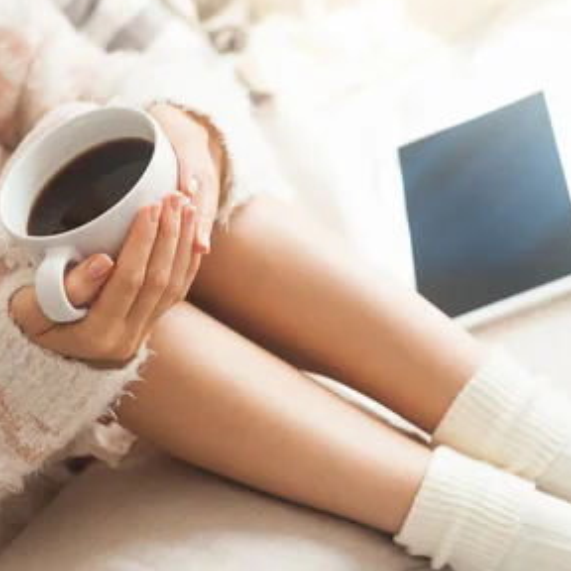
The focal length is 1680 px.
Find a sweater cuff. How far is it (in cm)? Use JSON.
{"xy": [42, 371], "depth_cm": 98.5}
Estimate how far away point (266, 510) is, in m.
1.089
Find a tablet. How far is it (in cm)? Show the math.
Pixel: (496, 215)
Edge pixels: (478, 115), (512, 312)
Span in the image = √((512 − 478)² + (312 − 115)²) = 200 px
Physical span ≈ 16.2 cm
Depth = focal length × physical span / span in the image = 1680 × 16.2 / 200 = 136.1 cm
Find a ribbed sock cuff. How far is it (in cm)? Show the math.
Pixel: (464, 516)
Edge pixels: (431, 564), (498, 470)
Span in the image = √((498 − 431)² + (564 − 470)²) = 115 px
Physical span ≈ 7.4 cm
Depth = focal length × physical span / span in the image = 1680 × 7.4 / 115 = 108.1 cm
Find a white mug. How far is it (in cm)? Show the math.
Pixel: (100, 225)
Edge pixels: (38, 304), (133, 110)
Span in the image = √((133 − 38)² + (304 − 110)²) = 216 px
Physical span ≈ 12.1 cm
Depth = focal length × physical span / span in the image = 1680 × 12.1 / 216 = 94.1 cm
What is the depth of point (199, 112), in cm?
111.6
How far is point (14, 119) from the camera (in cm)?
121.3
